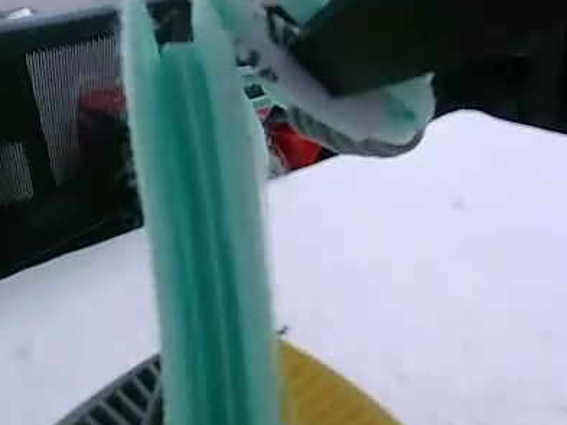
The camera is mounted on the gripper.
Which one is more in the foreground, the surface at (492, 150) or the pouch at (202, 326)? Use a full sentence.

Comparing how far the surface at (492, 150) and the pouch at (202, 326) are from the camera, the nearer is the pouch at (202, 326).

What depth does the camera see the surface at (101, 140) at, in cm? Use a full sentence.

The surface at (101, 140) sits 64.9 centimetres from the camera.

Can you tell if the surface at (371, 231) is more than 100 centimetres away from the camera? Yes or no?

no

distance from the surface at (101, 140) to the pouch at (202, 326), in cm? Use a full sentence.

distance from the surface at (101, 140) to the pouch at (202, 326) is roughly 58.2 centimetres

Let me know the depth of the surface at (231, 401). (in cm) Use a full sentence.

Measured from the camera, the surface at (231, 401) is 10.0 centimetres away.

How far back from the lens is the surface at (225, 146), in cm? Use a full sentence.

The surface at (225, 146) sits 10.1 centimetres from the camera.

